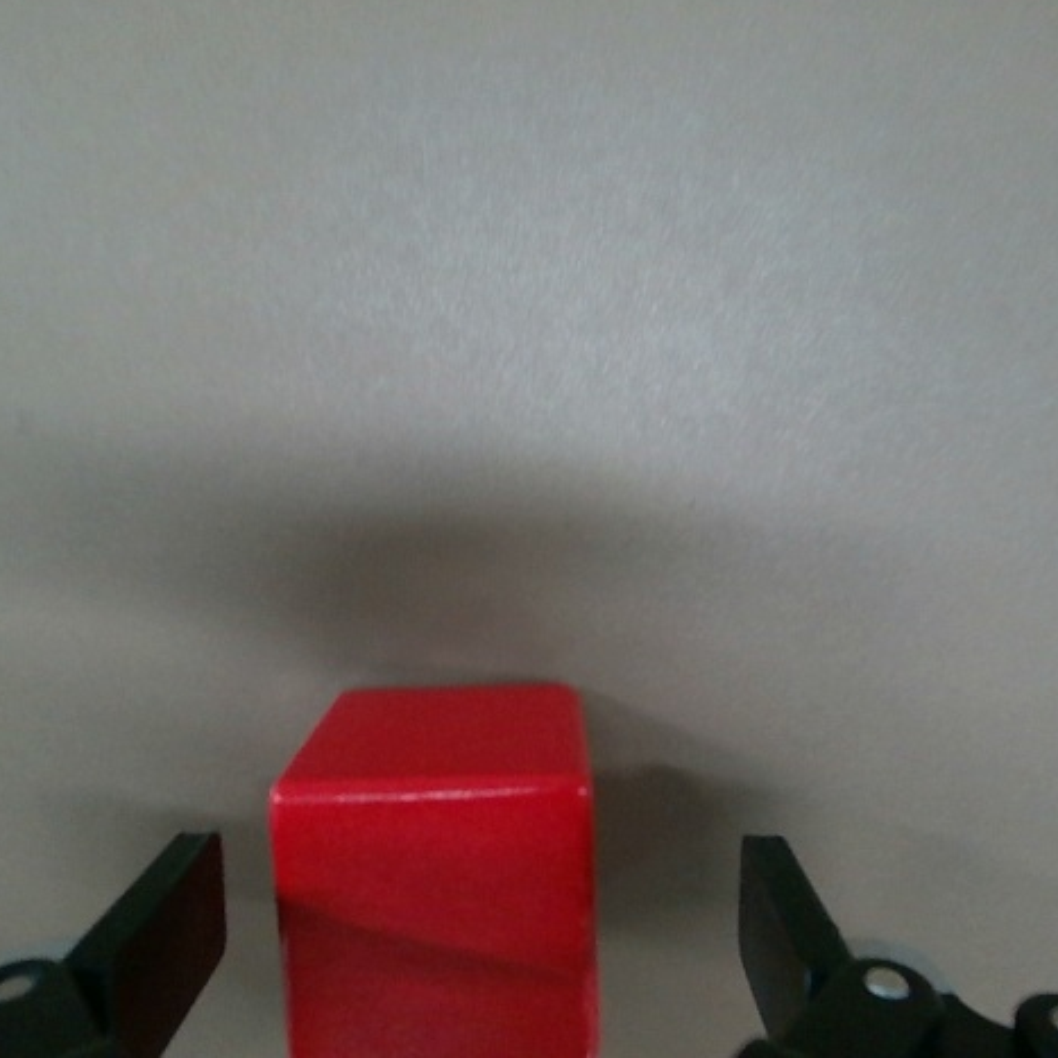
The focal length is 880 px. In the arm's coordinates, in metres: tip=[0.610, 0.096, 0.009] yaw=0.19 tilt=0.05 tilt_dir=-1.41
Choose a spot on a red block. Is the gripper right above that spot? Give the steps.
Red block: at (438, 846)
Going straight down, the gripper lands at: (484, 856)
Error right in the picture ≈ -0.004 m
Error up in the picture ≈ 0.017 m
Picture right, in the arm's axes = (cos(yaw), sin(yaw)) = (cos(0.19), sin(0.19)) = (0.982, 0.189)
Picture up, in the arm's axes = (-sin(yaw), cos(yaw)) = (-0.189, 0.982)
Move = error right × picture right + error up × picture up = -0.004 × (0.982, 0.189) + 0.017 × (-0.189, 0.982) = (-0.007, 0.016) m
New position = tip + move = (0.610, 0.096) + (-0.007, 0.016) = (0.603, 0.112) m
Length of the move = √((-0.007)² + 0.016²) = 0.017 m
Lined up (within 0.02 m)? 0.017 < 0.02, so yes
